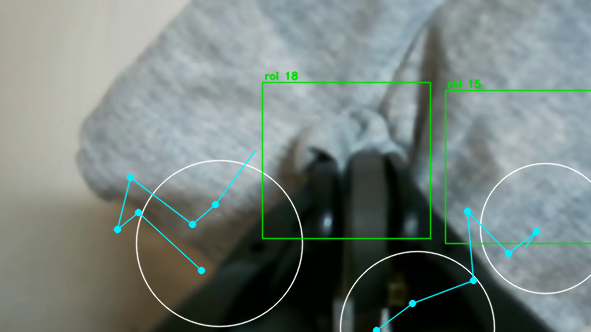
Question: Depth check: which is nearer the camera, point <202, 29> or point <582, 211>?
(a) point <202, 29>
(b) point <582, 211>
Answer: (b) point <582, 211>

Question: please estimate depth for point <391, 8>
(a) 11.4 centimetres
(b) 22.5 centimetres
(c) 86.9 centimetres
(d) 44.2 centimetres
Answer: (a) 11.4 centimetres

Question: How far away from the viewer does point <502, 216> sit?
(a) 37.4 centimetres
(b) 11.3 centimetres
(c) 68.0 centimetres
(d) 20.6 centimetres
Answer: (b) 11.3 centimetres

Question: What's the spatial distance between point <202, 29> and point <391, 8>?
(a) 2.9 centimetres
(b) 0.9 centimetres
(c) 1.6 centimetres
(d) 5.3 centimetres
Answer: (d) 5.3 centimetres

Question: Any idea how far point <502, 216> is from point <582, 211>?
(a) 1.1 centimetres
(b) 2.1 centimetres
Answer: (b) 2.1 centimetres

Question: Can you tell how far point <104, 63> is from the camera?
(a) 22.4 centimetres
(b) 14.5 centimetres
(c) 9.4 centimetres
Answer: (b) 14.5 centimetres

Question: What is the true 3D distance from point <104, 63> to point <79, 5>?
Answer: 1.7 centimetres.

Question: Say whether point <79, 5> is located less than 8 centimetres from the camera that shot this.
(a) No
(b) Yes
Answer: (a) No

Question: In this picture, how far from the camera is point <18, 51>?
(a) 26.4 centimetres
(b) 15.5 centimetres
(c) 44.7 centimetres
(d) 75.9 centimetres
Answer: (b) 15.5 centimetres

